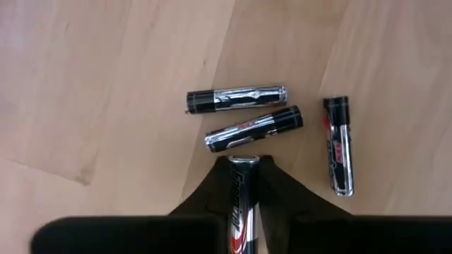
How much length does the small dark battery @ <207, 101> have? A rough figure will do. Answer in a sentence. Taking its longest dimension, the small dark battery @ <207, 101> measures about 37 millimeters.
